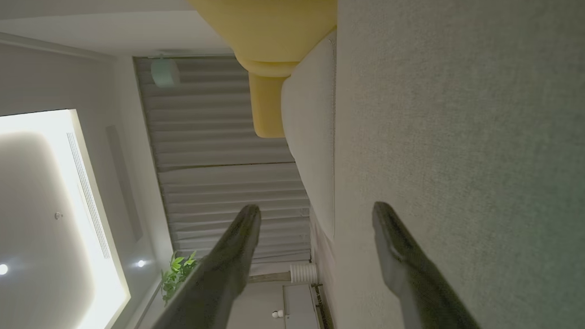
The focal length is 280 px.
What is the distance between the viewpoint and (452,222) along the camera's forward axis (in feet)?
0.489

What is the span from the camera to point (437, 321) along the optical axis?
6.0 centimetres

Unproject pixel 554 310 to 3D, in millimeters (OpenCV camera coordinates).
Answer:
(104, 57, 95)

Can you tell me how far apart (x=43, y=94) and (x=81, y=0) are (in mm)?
1293

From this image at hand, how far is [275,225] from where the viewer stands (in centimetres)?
423.0

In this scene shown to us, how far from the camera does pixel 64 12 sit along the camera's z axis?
1758 mm

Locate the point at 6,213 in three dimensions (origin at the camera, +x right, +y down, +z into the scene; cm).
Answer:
(-221.7, 37.5, 219.3)

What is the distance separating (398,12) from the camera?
0.654 feet

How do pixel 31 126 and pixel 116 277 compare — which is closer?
pixel 31 126

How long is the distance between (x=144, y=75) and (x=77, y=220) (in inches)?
74.50

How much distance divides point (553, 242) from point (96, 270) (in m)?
3.928

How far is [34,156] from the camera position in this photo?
249.3 centimetres

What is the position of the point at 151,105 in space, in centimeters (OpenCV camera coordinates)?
(-181.5, -74.9, 379.1)

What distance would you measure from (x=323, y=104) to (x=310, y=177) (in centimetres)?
26.8

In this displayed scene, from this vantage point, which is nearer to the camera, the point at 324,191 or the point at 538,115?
the point at 538,115

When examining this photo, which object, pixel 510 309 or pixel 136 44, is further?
pixel 136 44

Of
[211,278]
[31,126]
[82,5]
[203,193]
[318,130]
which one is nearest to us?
[211,278]

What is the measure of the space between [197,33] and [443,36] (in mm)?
2635

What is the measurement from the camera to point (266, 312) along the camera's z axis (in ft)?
10.729

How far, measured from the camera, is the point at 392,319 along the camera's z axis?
8.63 inches

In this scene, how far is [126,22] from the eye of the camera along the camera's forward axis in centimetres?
201.9

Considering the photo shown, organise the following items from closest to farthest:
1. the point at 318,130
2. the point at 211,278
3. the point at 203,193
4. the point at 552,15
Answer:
the point at 211,278, the point at 552,15, the point at 318,130, the point at 203,193

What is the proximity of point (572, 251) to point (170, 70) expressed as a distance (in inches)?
142.65
